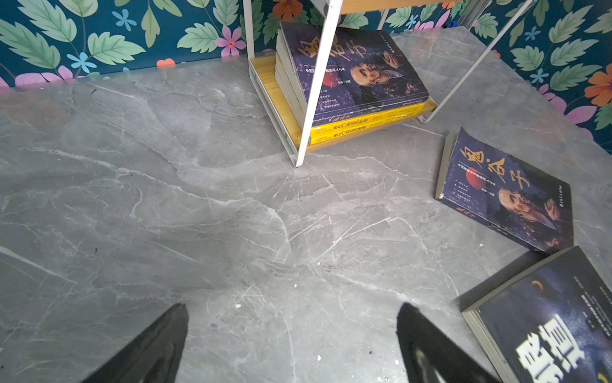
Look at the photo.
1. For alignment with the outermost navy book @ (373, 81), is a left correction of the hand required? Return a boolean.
False
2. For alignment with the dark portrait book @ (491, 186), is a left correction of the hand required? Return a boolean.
False
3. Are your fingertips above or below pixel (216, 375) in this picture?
Above
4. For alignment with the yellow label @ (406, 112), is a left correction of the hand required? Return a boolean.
False
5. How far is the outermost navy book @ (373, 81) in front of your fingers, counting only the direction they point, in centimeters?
30.2 cm
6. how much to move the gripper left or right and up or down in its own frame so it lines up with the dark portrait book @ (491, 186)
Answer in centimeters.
34.0 cm right, 6.4 cm down
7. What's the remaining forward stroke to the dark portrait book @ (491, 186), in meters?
0.263 m
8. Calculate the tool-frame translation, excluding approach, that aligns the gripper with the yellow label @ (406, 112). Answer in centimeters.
19.1 cm right, 4.3 cm up
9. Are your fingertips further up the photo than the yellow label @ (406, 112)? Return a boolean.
False
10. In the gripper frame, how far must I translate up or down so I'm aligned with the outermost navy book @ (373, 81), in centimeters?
8.5 cm up
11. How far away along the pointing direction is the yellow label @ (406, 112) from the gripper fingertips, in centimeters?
30.6 cm
